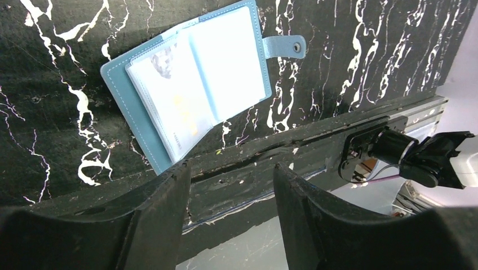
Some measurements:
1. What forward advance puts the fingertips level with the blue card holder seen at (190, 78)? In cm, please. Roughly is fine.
9 cm
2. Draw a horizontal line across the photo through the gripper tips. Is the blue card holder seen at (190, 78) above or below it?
Above
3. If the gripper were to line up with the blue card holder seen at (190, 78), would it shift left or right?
Left
